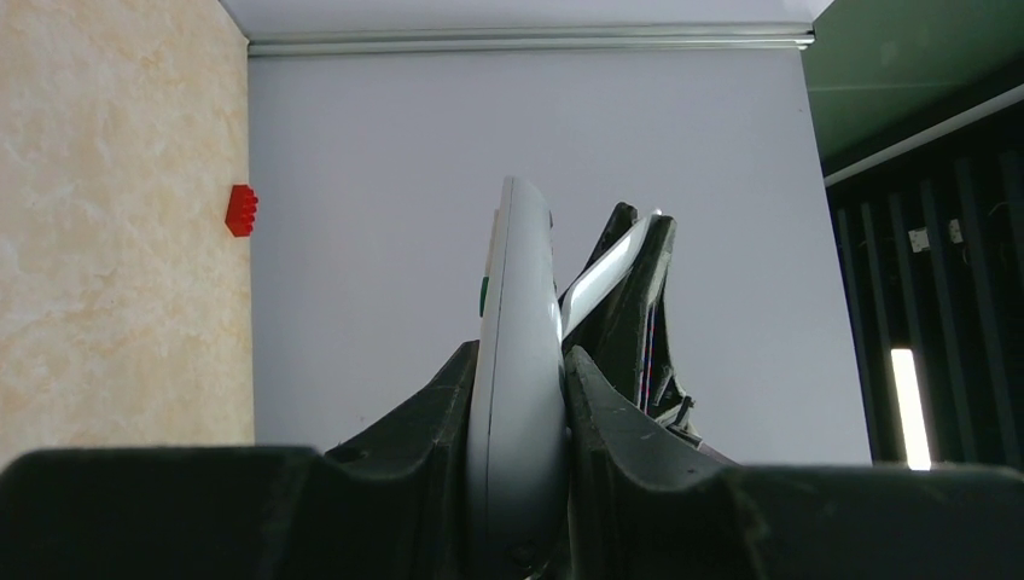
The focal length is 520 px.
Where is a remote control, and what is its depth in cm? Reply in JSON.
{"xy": [518, 302], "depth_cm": 12.7}
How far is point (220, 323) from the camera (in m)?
0.625
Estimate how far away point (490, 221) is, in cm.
83.4
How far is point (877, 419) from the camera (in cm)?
217.1
